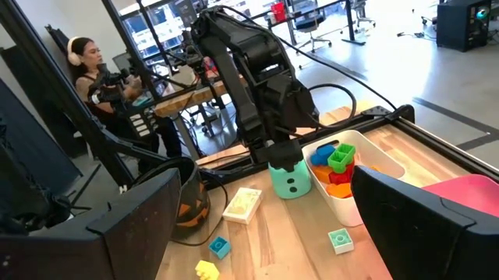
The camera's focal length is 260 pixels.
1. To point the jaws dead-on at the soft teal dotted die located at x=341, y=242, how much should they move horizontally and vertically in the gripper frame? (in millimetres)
146 mm right, 258 mm down.
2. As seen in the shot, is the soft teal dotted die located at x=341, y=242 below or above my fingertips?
Below.
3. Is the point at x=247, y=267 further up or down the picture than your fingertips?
Down.
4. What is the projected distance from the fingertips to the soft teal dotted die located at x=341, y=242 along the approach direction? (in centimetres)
24.0 cm.
